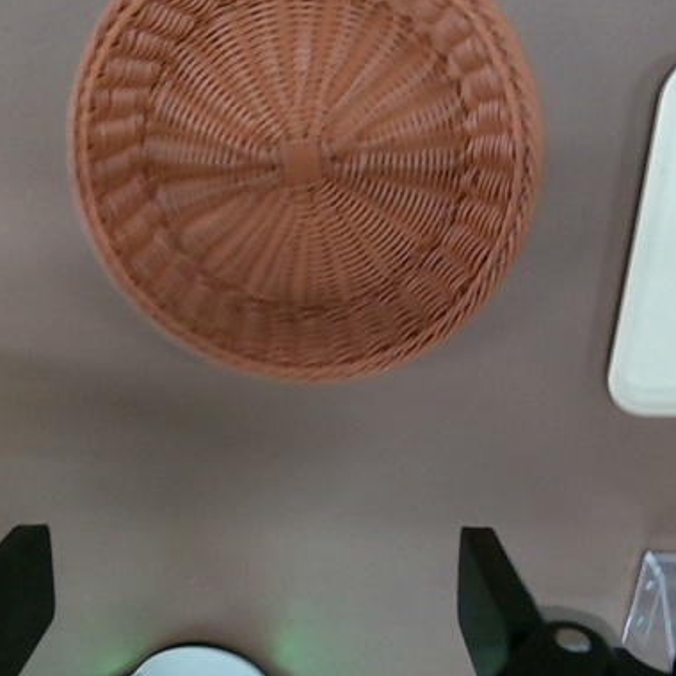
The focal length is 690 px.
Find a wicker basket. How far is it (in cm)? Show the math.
Pixel: (305, 114)
Opposite edges: (72, 143), (539, 143)
Apparent span = 539 - 72 = 467 px
True span ≈ 28.5 cm
Depth = focal length · true span / apparent span = 690 · 28.5 / 467 = 42.1 cm
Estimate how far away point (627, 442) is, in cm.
55.2
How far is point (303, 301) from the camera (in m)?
0.507
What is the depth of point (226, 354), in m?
0.483
